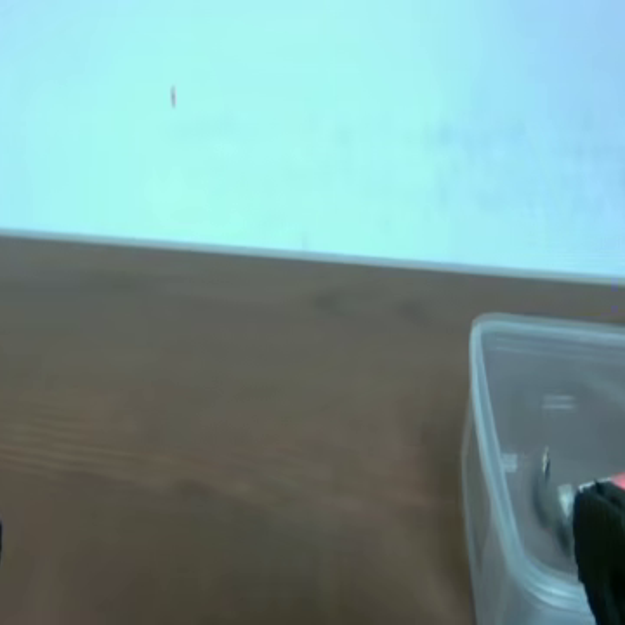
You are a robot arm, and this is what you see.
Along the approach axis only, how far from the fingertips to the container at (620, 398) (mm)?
230 mm
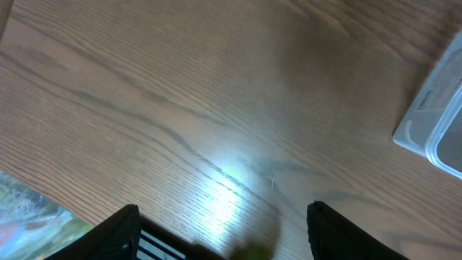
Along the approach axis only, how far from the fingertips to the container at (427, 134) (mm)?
133 mm
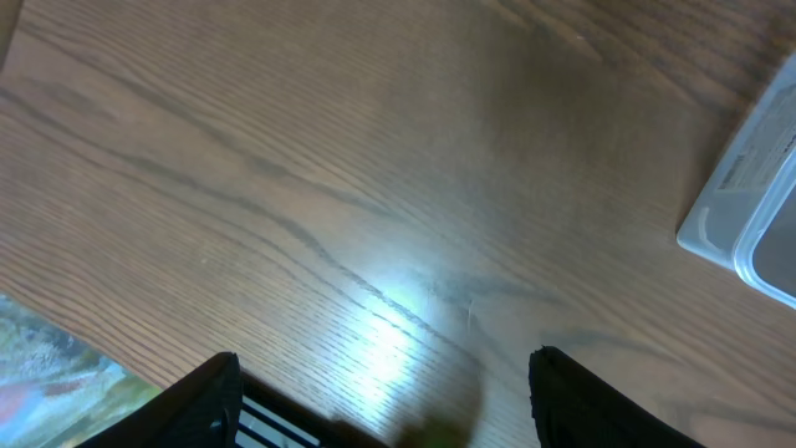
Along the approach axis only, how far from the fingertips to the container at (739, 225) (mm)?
134 mm
